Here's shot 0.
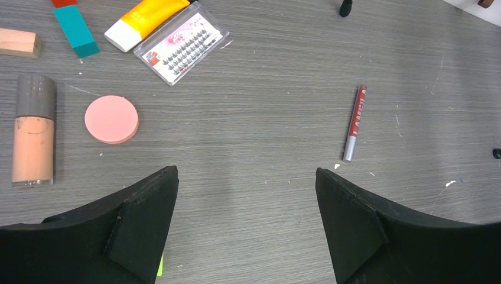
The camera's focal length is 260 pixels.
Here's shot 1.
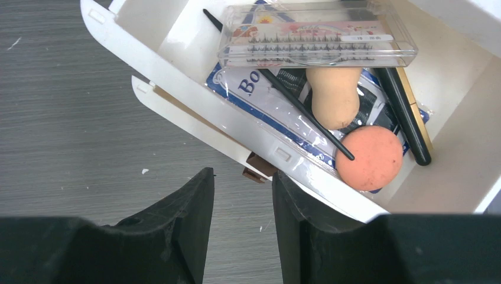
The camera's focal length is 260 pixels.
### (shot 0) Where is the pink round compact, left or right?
Left.

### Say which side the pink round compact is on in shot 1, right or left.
Right.

